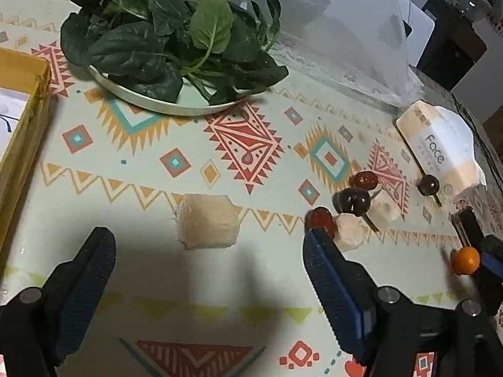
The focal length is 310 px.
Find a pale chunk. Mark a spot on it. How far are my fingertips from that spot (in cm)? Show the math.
Where the fingertips would meet: pixel (209, 229), depth ~ 13.1 cm
Pale chunk: pixel (208, 222), depth ~ 16.7 cm
Forward = object depth - fingertip depth = 16.7 - 13.1 = 3.6 cm
Right of the fingertips ~ -0.1 cm
Down from the fingertips ~ 0.5 cm
Straight-line distance = sqrt(forward**2 + right**2 + down**2) = sqrt(3.6**2 + (-0.1)**2 + 0.5**2) = 3.6 cm
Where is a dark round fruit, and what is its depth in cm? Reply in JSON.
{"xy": [352, 199], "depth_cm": 23.6}
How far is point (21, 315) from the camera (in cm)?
6.2
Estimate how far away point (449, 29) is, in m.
1.094
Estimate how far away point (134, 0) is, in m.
0.226
